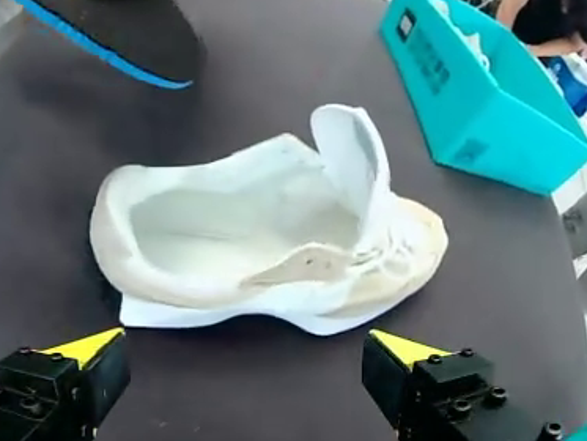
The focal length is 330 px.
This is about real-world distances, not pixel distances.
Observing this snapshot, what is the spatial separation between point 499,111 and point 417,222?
0.20 meters

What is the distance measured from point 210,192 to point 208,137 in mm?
135

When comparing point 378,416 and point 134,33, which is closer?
point 134,33

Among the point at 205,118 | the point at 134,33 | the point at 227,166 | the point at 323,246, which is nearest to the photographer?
the point at 134,33

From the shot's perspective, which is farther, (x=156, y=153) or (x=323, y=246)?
(x=156, y=153)

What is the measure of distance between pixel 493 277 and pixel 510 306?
46 mm

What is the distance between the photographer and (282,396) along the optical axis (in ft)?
0.76

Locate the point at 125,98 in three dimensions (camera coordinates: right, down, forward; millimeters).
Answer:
(-188, -140, 323)

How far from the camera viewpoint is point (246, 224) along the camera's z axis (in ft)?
0.77

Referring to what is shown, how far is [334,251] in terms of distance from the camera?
0.17 metres

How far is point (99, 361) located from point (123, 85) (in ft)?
1.17

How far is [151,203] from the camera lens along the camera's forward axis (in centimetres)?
20.1

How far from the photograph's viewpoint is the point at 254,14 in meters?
0.49

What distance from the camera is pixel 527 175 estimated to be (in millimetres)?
430

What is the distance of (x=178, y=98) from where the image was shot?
0.34m

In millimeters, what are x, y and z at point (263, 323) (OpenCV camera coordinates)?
(-22, 82, 254)

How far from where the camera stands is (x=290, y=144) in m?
0.20

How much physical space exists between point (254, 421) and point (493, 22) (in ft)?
2.69

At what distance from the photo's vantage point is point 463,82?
1.155ft

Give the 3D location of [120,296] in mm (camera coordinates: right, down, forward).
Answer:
(-133, 61, 229)

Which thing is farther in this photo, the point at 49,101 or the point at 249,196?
the point at 49,101

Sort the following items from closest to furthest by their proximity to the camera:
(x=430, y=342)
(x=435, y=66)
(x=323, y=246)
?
(x=323, y=246) < (x=430, y=342) < (x=435, y=66)

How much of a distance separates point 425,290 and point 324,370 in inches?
5.31
